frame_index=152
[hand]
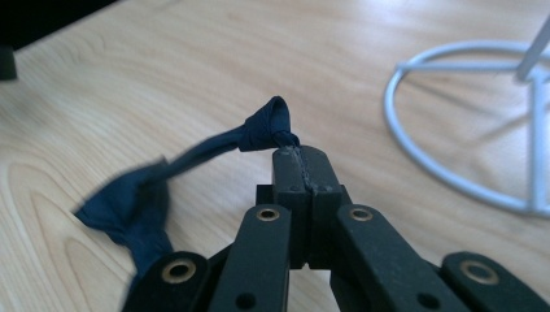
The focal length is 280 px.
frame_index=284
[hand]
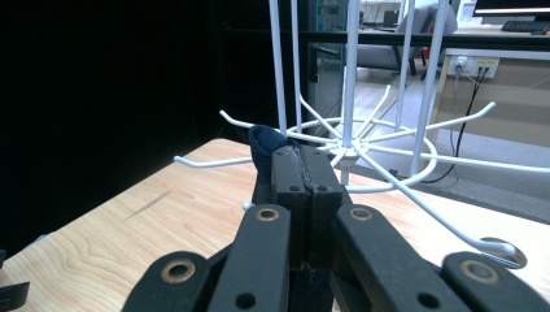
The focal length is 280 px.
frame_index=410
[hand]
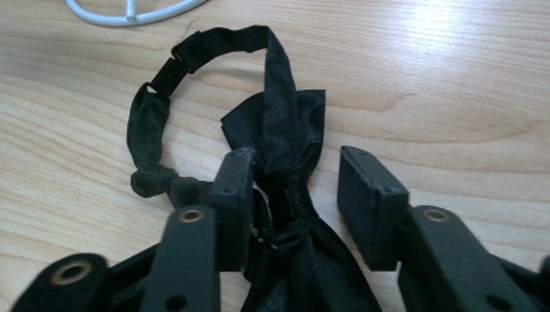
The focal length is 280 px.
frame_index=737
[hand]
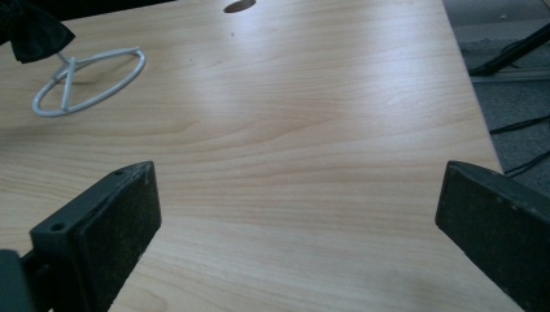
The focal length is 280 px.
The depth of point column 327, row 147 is 18.0 cm.
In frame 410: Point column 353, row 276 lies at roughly 7.2 cm from the camera.
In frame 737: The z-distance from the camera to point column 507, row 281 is 6.8 cm.
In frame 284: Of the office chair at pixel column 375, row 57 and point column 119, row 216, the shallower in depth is point column 119, row 216.
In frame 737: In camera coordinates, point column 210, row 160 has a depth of 19.6 cm.
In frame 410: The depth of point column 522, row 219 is 10.0 cm.
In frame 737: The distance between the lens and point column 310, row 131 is 19.3 cm.
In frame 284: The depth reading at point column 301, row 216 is 8.1 cm.
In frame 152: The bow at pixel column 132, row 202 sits 14.0 cm from the camera.
